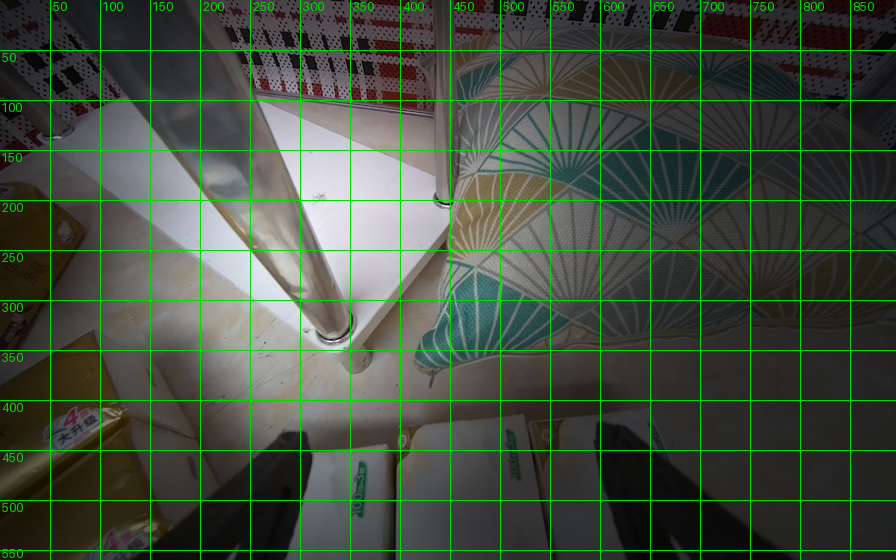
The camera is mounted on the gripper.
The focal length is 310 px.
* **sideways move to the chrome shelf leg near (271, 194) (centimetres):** left by 8
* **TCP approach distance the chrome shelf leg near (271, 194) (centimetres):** 8
